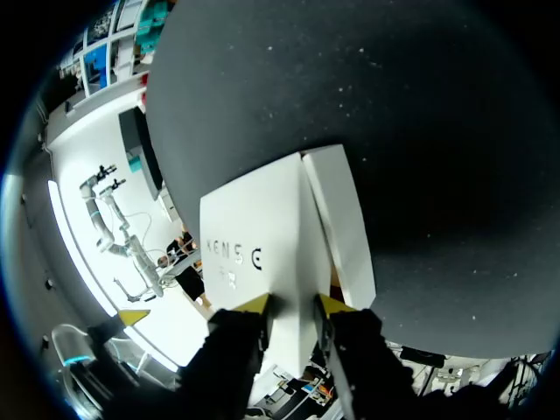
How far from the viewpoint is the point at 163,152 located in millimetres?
441

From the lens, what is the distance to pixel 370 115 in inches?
3.43

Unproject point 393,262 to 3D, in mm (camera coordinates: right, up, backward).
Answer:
(80, -30, -128)

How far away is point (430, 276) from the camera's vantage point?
10.9 centimetres

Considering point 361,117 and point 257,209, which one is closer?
point 361,117

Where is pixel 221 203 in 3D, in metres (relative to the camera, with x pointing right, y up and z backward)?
(-0.072, 0.021, -0.177)

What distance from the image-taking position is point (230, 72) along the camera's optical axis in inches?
5.09

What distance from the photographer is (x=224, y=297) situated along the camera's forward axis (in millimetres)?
180

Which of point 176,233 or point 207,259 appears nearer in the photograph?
point 207,259

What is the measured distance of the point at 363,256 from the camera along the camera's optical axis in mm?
132

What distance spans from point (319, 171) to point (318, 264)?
56 millimetres

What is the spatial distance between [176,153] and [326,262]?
42.5 centimetres

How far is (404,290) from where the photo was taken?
13.2 centimetres

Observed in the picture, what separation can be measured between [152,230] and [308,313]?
3.24 metres

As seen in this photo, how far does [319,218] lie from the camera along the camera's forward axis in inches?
4.35

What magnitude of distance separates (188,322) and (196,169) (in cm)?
359.8

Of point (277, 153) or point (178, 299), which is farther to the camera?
point (178, 299)
